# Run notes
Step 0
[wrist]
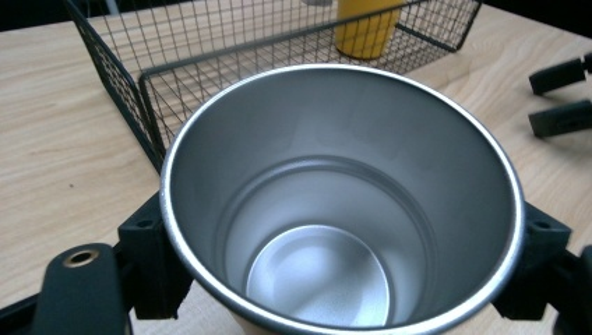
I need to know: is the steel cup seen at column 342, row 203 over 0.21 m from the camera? No
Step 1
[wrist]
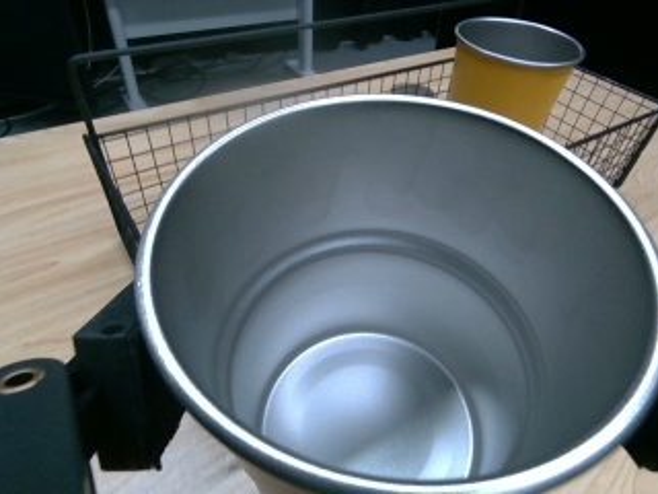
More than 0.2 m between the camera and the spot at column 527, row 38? Yes
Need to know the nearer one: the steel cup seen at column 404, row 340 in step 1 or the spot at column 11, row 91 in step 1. The steel cup seen at column 404, row 340 in step 1
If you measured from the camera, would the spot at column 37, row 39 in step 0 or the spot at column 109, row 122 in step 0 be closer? The spot at column 109, row 122 in step 0
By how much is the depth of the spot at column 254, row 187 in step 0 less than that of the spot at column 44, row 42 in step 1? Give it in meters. 1.207 m
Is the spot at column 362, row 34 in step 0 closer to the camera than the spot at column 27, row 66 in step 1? Yes
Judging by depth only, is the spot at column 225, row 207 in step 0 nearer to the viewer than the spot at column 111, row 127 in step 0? Yes
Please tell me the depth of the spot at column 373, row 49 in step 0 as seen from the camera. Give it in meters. 0.332 m
